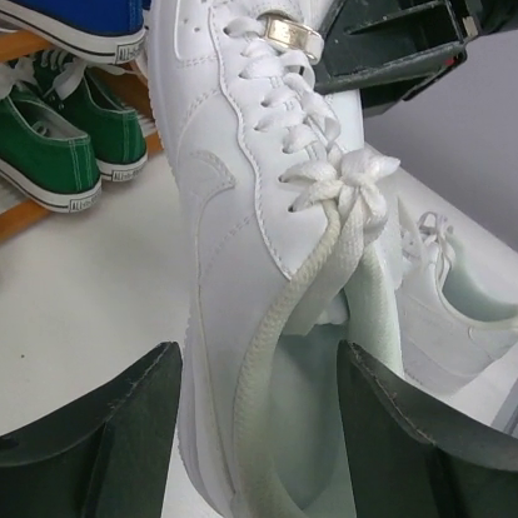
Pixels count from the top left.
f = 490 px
1. If you rotated this photo by 180 degrees, would the blue shoe at x=95, y=24 be the higher of the two, compared with the white sneaker at x=285, y=214?
[A] yes
[B] no
B
2. Suppose I flip the picture like a mirror. Where does the white sneaker at x=285, y=214 land relative to the blue shoe at x=95, y=24: right or left?
[A] right
[B] left
B
3. From the camera's view, does putting your hand on the left side of the blue shoe at x=95, y=24 and pushing move the blue shoe at x=95, y=24 toward the white sneaker at x=285, y=214?
[A] no
[B] yes
B
4. If the blue shoe at x=95, y=24 and the white sneaker at x=285, y=214 were slid sideways until both sat on one line of sight from the camera, which would block the view of the other, the white sneaker at x=285, y=214 or the blue shoe at x=95, y=24?
[A] the blue shoe
[B] the white sneaker
B
